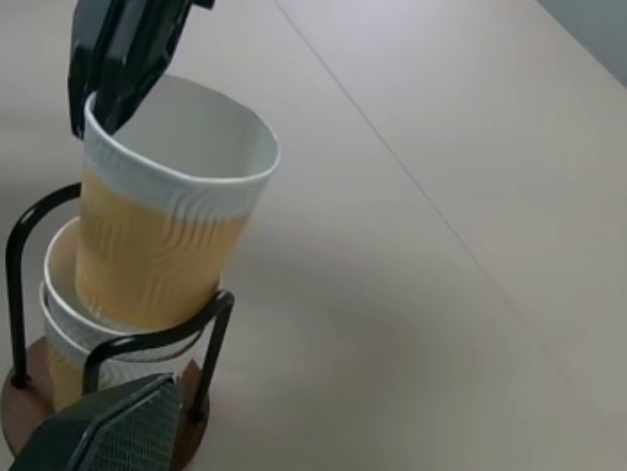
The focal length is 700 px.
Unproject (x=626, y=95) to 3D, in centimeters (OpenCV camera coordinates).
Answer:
(35.6, -15.9, 79.6)

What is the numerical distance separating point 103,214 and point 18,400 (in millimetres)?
155

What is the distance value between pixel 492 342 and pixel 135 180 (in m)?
0.319

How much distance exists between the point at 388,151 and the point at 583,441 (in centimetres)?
26.9

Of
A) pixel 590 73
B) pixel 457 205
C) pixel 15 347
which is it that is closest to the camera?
pixel 15 347

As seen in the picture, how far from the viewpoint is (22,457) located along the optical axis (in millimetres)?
74

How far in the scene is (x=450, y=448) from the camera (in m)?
0.409

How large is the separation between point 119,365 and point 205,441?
0.096 m

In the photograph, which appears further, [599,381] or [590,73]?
[590,73]

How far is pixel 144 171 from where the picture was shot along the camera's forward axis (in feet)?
0.752

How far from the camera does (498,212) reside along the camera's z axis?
0.572 m

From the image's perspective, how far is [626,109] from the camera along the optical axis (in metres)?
0.774

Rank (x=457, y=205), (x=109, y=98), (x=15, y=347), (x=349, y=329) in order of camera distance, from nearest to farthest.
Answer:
(x=109, y=98) < (x=15, y=347) < (x=349, y=329) < (x=457, y=205)

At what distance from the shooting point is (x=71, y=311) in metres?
0.279

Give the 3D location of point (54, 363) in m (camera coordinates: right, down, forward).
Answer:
(-0.114, 0.057, 0.311)

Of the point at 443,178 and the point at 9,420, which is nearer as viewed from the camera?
the point at 9,420

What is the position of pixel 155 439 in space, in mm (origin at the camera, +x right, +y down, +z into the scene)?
(-21, 28, 93)

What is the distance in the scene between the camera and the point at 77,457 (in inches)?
2.88

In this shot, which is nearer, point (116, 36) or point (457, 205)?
point (116, 36)

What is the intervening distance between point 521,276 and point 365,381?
0.178 m

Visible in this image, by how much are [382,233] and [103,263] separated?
283 millimetres

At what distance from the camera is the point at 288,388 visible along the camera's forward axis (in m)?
0.401

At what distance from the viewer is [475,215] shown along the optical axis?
561 mm
